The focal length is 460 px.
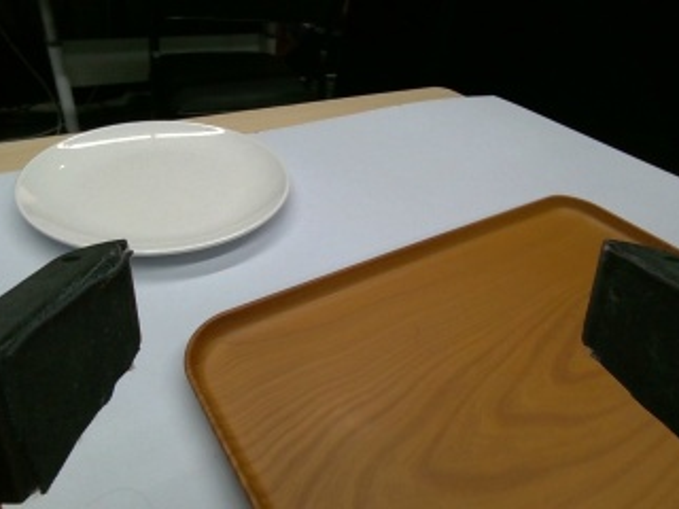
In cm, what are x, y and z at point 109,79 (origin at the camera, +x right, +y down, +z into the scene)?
(-75.7, -57.5, 148.9)

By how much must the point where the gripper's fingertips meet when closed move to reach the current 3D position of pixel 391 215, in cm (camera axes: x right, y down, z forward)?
(3.6, -3.5, 27.2)

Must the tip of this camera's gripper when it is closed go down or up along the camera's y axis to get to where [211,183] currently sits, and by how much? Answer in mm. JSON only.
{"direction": "up", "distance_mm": 60}

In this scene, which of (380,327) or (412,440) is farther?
(380,327)

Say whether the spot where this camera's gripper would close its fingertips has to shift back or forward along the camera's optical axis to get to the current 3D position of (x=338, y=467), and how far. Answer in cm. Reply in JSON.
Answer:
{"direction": "forward", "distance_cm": 9.3}

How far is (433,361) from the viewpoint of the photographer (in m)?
0.261

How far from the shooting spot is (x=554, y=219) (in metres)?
0.410

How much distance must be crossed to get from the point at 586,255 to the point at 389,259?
0.171m

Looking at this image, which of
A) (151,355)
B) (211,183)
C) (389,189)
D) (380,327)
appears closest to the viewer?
(151,355)

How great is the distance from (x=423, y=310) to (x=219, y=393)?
0.135 metres

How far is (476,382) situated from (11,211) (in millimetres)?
332

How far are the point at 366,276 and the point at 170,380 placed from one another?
0.138 metres

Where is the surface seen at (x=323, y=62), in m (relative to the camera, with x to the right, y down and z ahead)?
(-0.042, -0.503, 1.205)

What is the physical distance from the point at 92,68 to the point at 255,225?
1459 millimetres

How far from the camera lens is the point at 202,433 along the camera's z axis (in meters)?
0.212

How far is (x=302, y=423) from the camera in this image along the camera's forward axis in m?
0.220

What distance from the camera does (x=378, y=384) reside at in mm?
243

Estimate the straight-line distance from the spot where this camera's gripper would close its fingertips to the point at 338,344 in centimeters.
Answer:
15.8

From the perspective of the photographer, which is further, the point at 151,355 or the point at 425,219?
the point at 425,219

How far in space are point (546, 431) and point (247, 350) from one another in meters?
0.160

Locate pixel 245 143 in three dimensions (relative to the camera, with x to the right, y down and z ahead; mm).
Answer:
(-86, -102, 419)

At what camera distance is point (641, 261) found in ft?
0.273

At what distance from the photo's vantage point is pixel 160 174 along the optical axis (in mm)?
374

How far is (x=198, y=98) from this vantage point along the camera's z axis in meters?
1.107

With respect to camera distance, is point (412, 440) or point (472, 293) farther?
point (472, 293)

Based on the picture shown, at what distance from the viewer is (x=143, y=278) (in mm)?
286

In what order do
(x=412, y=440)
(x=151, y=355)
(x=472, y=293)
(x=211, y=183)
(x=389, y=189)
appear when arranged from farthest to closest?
(x=389, y=189) > (x=211, y=183) > (x=472, y=293) > (x=151, y=355) > (x=412, y=440)
